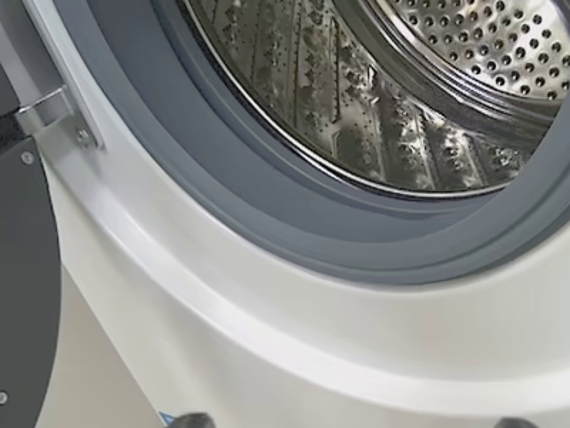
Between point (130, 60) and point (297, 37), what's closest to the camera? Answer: point (130, 60)
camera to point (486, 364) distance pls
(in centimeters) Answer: about 36.0 centimetres
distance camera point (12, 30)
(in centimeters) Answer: about 42.4 centimetres
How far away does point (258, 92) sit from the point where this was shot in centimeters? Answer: about 47.6 centimetres
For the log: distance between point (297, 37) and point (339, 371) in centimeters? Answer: about 27.5 centimetres
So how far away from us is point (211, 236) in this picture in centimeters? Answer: about 44.4 centimetres
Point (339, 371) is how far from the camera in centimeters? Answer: about 42.8 centimetres
